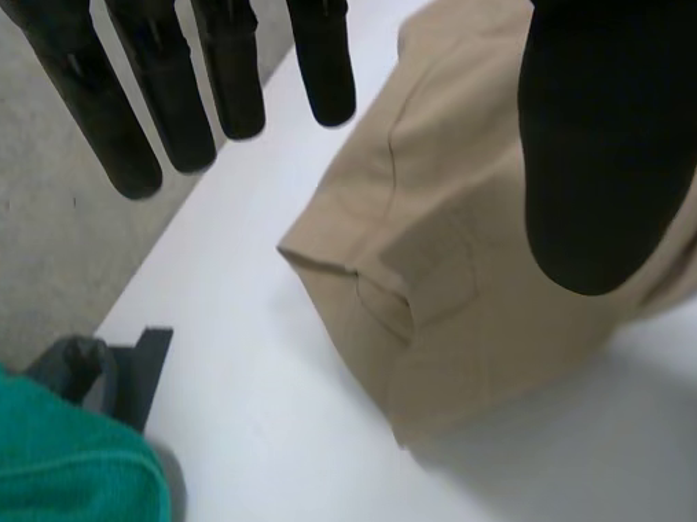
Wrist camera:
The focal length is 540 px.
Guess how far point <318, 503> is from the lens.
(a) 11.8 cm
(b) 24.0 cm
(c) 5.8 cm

b

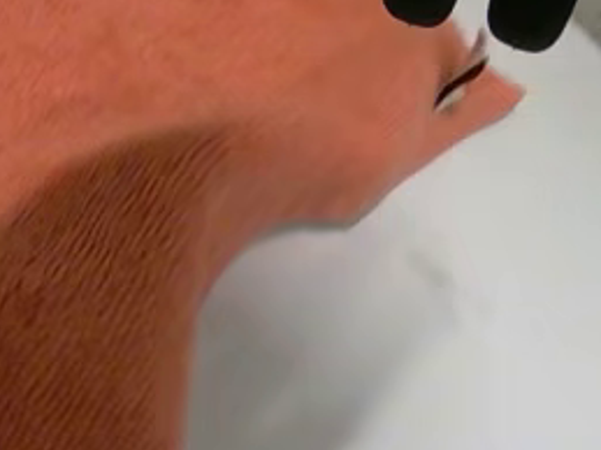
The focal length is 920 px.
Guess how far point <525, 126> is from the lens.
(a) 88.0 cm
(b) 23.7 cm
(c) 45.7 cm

c

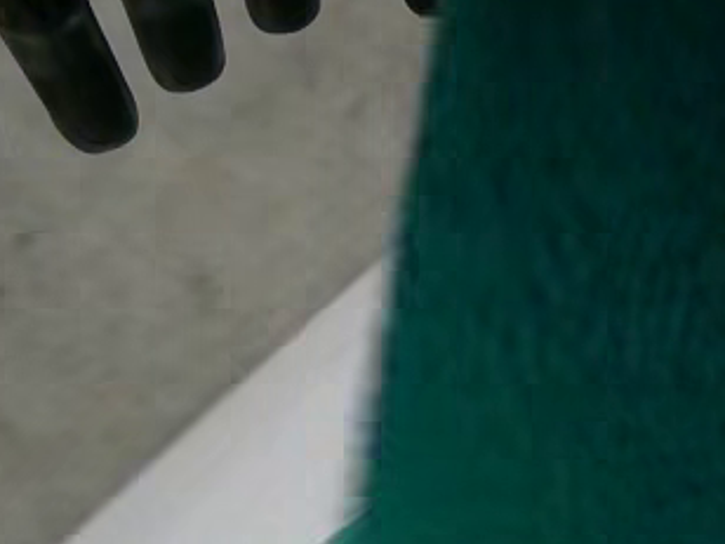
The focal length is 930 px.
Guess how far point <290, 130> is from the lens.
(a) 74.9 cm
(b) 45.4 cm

a

